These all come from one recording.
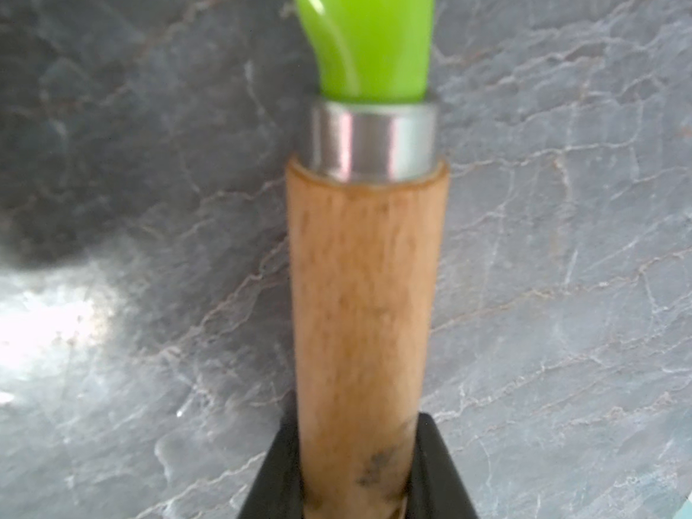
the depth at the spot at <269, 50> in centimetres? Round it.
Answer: 6 cm
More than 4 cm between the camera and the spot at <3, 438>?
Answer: Yes
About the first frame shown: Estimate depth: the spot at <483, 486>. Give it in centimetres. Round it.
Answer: 14 cm
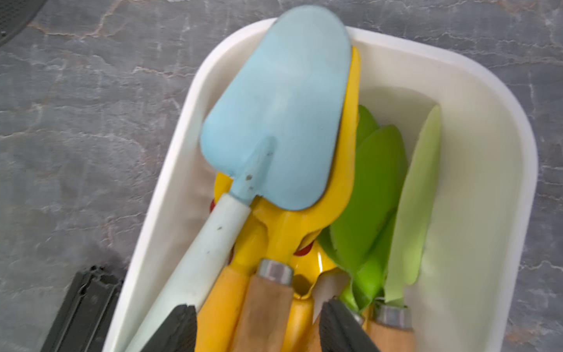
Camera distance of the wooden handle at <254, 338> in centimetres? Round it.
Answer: 11 cm
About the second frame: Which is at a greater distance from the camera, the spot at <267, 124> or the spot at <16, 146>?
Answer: The spot at <16, 146>
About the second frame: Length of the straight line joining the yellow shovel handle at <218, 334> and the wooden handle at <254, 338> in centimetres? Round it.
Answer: 2 cm
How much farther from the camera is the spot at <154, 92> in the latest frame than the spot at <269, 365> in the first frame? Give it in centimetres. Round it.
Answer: 11 cm
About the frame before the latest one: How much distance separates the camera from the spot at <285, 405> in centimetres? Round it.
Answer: 10 cm
